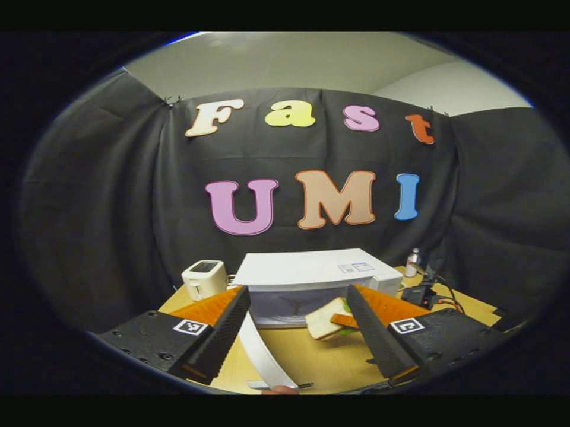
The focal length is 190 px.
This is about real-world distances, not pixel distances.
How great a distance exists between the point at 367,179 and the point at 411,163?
0.871ft

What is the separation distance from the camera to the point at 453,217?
0.684m

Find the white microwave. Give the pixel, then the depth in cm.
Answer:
[316,274], 46.5 cm

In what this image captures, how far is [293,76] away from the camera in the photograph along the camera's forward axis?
1.071 meters

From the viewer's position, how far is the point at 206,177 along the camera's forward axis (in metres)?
0.782

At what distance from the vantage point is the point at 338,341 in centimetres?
40.9

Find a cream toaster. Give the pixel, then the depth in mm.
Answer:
(204, 279), 615 mm

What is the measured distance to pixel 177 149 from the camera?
29.01 inches

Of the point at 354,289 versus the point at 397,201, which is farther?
the point at 397,201

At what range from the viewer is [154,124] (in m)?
0.687

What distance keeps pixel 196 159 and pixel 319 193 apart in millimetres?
586

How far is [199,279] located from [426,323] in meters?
0.704

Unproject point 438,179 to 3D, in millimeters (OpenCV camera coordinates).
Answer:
(761, -202, 705)

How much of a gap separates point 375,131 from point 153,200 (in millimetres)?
1157

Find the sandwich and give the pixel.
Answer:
(326, 316)

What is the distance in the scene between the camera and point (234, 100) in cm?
72.4

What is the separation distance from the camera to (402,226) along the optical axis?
0.806 meters

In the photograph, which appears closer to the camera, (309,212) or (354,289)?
(354,289)

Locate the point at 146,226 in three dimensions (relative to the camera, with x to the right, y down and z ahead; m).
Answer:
(-0.678, 0.065, 0.747)
